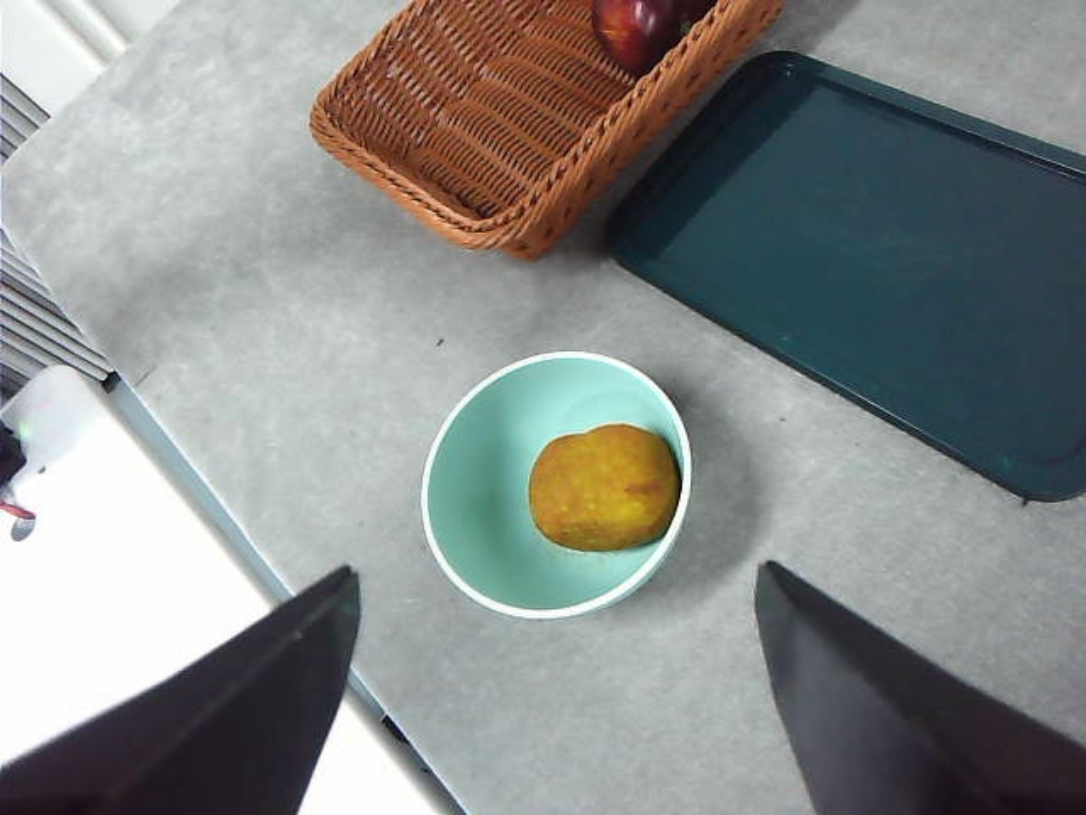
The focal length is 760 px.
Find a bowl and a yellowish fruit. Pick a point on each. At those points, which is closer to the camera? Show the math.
Bowl: at (467, 493), depth: about 35.7 cm
Yellowish fruit: at (606, 486), depth: about 32.0 cm
Depths: 32.0 < 35.7
Answer: yellowish fruit
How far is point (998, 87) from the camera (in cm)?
40.0
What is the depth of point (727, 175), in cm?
42.6
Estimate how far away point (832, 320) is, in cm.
37.1
